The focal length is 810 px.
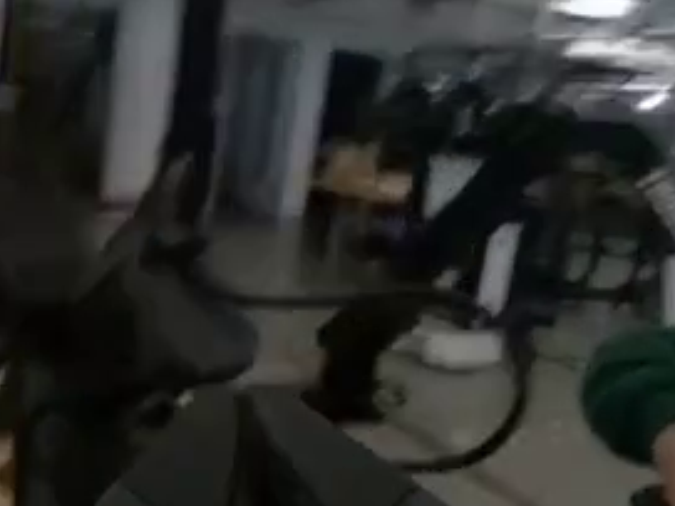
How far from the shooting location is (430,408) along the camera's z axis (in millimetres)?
3523

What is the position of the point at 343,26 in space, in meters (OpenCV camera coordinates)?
(0.011, -1.390, 5.086)

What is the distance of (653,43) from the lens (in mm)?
5125

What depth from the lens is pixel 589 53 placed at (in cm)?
515.1

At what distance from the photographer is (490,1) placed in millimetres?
5091

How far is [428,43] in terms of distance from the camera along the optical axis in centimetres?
514.8

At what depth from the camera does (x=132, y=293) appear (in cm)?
31.7

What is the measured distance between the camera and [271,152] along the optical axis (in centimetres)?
519.1

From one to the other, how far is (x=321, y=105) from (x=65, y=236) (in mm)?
4845

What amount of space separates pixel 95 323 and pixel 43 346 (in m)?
0.039

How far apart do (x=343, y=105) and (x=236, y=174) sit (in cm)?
79.4

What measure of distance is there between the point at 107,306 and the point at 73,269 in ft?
0.218

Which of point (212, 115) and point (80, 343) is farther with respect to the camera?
point (212, 115)

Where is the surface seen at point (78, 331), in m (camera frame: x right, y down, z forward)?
(-0.112, 0.034, 0.335)

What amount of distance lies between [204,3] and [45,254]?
0.408 meters

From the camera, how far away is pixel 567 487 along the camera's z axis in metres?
2.958

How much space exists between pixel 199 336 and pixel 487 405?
11.377 ft

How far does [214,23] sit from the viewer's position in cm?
72.5

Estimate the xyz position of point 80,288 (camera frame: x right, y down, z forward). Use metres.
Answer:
(-0.118, 0.016, 0.355)
